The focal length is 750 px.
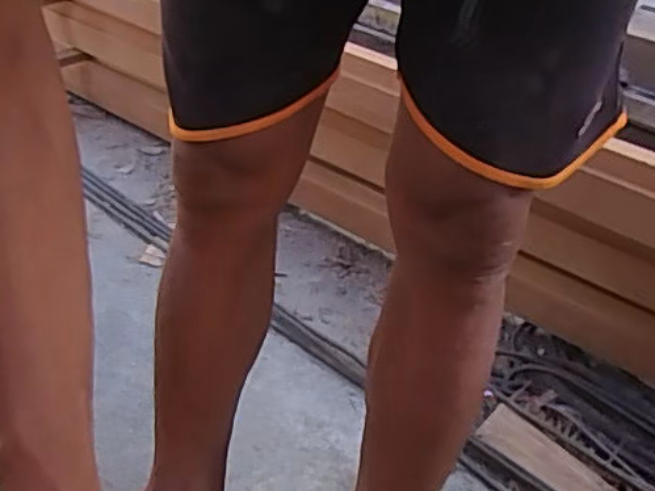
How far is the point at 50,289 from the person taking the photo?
332mm

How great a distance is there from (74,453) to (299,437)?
71.3cm

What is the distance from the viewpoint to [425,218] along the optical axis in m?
0.605

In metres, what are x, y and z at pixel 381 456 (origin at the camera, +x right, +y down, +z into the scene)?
(0.045, 0.190, 0.716)

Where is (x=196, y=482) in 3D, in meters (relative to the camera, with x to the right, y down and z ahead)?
(-0.138, 0.239, 0.780)

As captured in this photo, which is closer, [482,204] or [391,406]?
[482,204]

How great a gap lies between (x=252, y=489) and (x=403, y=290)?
40.2 cm

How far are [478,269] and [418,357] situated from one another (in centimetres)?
11.0

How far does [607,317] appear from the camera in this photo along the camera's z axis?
44.71 inches

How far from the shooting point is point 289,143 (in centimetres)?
63.3

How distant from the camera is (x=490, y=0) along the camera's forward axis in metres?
0.495

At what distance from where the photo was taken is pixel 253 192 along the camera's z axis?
649 millimetres

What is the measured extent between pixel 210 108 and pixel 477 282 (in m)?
0.257

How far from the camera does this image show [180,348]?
723mm

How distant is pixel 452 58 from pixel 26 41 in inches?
11.73

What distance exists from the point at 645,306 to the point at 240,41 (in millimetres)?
768

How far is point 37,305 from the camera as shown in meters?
0.326

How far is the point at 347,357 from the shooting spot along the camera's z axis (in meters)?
1.134

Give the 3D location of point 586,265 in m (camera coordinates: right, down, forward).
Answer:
(0.357, 0.024, 1.102)
